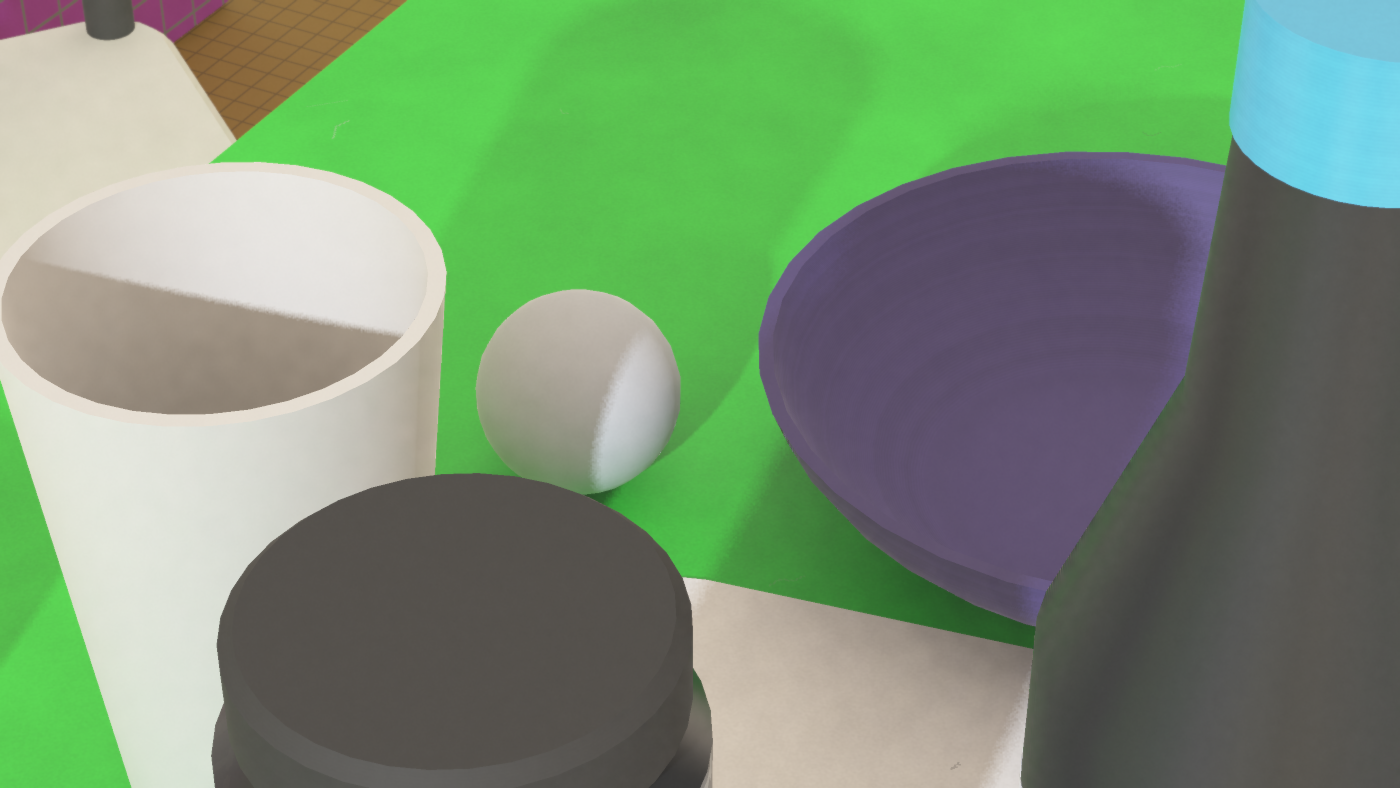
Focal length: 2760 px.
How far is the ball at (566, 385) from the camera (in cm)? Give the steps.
Physical size ≈ 4.2 cm
Edges: (481, 361), (677, 417)
Size in the image = sqrt((677 - 481)^2 + (417 - 361)^2) = 204 px
Distance = focal length * physical size / size in the image = 2760 * 4.2 / 204 = 56.8 cm
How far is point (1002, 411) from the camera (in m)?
0.600
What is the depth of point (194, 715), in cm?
46.6
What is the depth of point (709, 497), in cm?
58.3
